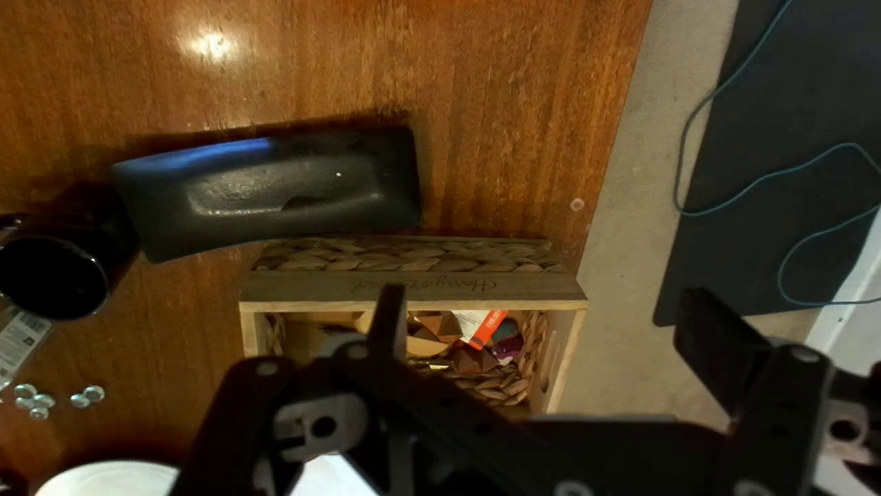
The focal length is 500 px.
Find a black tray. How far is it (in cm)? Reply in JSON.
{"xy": [274, 196], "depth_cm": 46.8}
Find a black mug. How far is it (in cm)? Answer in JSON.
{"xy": [51, 275], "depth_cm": 42.0}
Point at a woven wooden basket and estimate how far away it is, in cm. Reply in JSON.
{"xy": [440, 293], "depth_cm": 43.7}
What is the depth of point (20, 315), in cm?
48.8
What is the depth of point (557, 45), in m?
0.447
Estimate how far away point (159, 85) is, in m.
0.418
